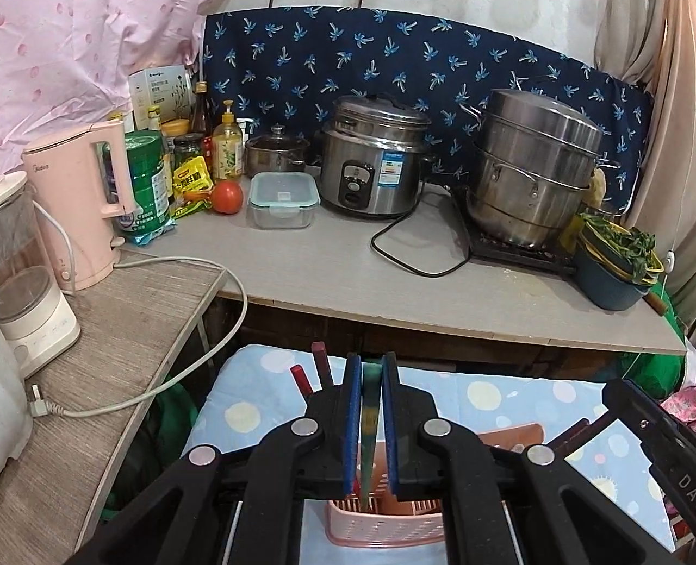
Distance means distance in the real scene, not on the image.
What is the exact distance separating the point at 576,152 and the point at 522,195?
0.149 meters

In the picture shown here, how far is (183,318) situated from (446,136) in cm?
85.7

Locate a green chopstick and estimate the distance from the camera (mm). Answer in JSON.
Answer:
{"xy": [368, 427], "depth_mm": 117}

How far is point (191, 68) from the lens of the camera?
818 millimetres

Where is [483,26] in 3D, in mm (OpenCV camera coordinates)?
(404, -794, 743)

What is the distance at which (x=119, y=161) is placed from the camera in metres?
0.391

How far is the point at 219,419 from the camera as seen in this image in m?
0.379

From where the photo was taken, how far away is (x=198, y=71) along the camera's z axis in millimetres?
844

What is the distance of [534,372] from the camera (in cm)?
75.5

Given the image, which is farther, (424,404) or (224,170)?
(224,170)

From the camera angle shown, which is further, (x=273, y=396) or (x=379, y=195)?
(x=379, y=195)

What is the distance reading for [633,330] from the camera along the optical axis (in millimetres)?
545

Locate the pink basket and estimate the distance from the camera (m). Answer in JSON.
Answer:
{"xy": [386, 523], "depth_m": 0.198}

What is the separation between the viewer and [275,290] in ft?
1.752

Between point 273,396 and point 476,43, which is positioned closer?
point 273,396

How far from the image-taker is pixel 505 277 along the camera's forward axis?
25.45 inches

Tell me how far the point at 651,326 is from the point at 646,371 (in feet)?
0.693

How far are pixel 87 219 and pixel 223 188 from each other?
0.343 meters

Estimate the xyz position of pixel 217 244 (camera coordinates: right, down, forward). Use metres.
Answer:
(-0.258, -0.074, 0.623)
